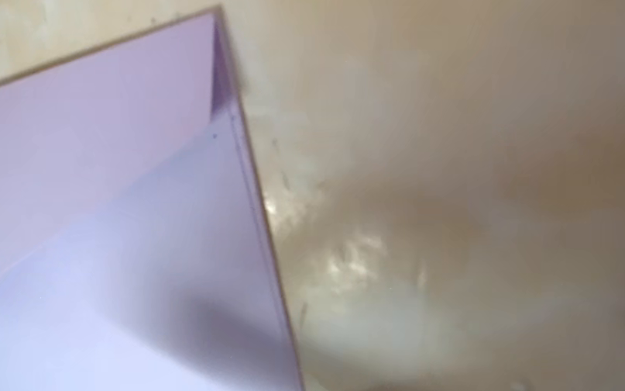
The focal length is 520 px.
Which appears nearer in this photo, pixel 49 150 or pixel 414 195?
pixel 414 195

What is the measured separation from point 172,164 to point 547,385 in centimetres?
6.5

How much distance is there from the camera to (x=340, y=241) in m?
0.086

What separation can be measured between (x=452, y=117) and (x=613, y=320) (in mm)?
29

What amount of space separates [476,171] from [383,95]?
0.049 feet

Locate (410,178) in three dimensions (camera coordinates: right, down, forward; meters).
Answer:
(0.012, -0.002, 0.079)

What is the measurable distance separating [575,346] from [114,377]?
9.8cm

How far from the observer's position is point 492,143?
0.240 ft

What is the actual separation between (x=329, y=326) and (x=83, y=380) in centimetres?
7.9

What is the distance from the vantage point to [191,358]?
110mm

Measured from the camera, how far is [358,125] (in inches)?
3.10

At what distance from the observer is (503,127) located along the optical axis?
7.2 centimetres

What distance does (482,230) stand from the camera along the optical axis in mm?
77

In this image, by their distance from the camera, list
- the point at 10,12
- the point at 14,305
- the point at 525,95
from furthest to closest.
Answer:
1. the point at 14,305
2. the point at 10,12
3. the point at 525,95

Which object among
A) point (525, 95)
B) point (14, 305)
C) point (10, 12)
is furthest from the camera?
point (14, 305)

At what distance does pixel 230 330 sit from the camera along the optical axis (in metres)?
0.102

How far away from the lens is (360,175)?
81 mm

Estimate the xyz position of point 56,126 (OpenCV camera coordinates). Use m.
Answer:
(-0.056, -0.014, 0.105)

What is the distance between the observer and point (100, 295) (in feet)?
0.383

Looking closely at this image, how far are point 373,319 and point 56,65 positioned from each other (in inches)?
3.02

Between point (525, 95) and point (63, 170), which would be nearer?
point (525, 95)

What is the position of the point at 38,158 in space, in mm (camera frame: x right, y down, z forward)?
(-64, -8, 111)

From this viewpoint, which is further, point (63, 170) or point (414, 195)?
point (63, 170)
